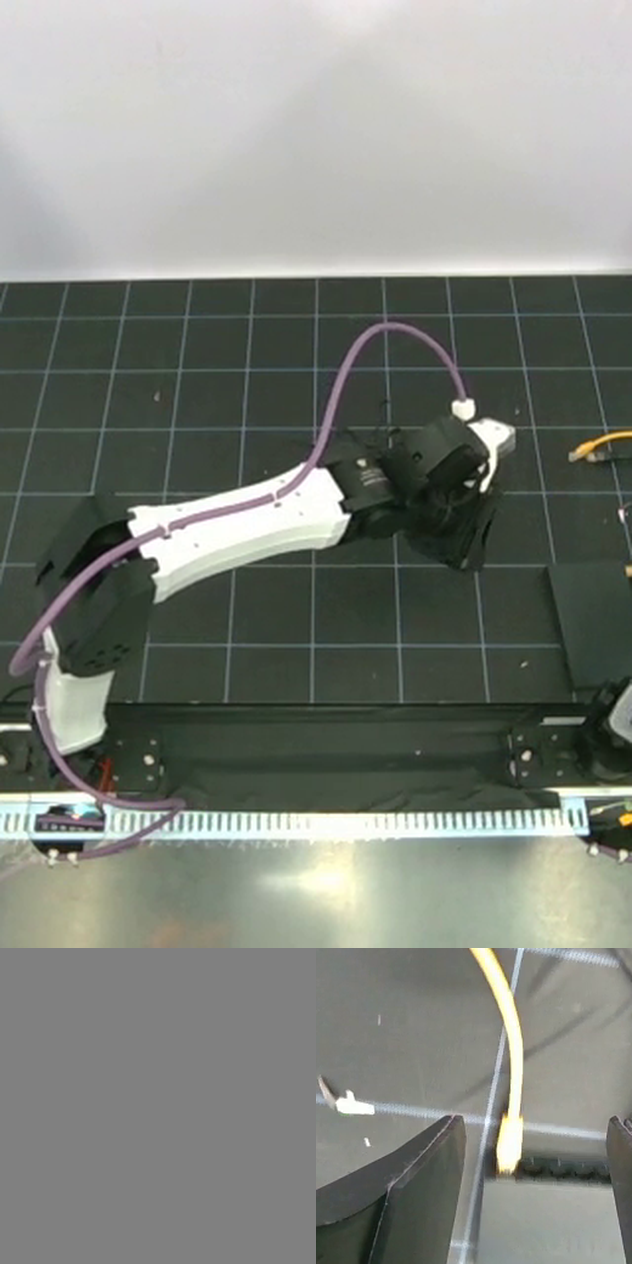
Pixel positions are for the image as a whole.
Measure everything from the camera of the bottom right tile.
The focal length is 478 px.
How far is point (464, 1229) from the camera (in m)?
0.317
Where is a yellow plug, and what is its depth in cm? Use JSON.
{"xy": [508, 1145], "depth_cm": 26.3}
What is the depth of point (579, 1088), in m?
0.270
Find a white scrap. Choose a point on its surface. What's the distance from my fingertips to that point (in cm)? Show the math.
Where the fingertips would meet: at (536, 1131), depth ≈ 14.9 cm
White scrap: at (350, 1104), depth ≈ 26.3 cm
Forward = object depth − fingertip depth = 26.3 − 14.9 = 11.4 cm
Right of the fingertips ≈ -10.5 cm
Down from the fingertips ≈ -0.1 cm
Total distance = √(forward² + right² + down²) = √(11.4² + (-10.5)² + (-0.1)²) = 15.5 cm
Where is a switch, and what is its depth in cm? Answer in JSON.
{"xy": [549, 1239], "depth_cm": 29.2}
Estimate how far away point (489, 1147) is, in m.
0.285
